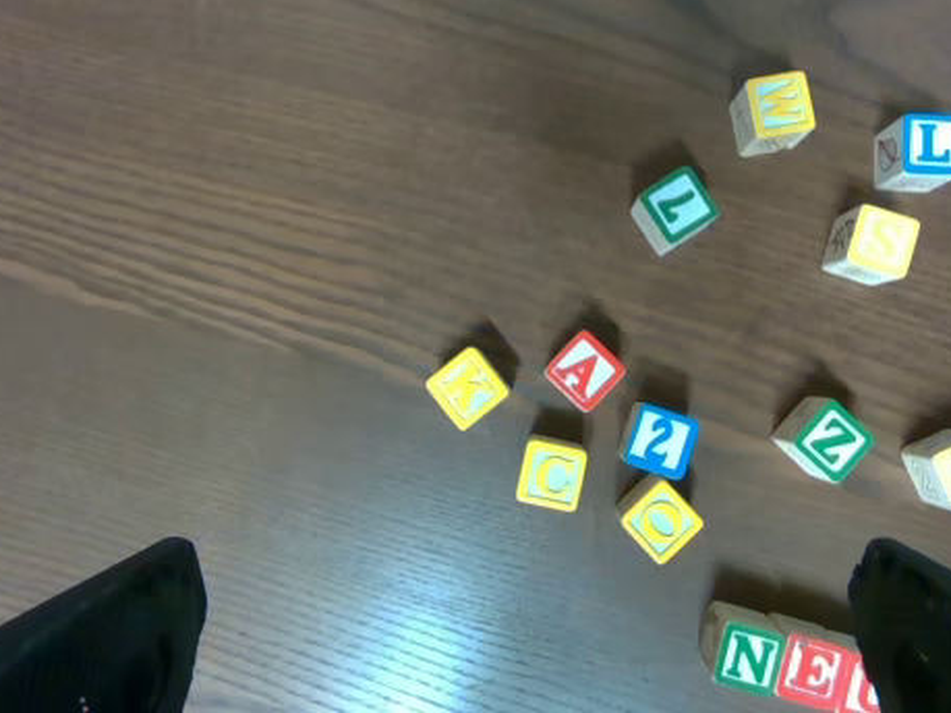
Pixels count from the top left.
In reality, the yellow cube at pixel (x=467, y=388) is 0.030 metres wide.
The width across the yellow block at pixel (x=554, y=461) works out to 0.029 metres.
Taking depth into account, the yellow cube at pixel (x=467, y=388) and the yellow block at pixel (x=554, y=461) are 0.054 metres apart.
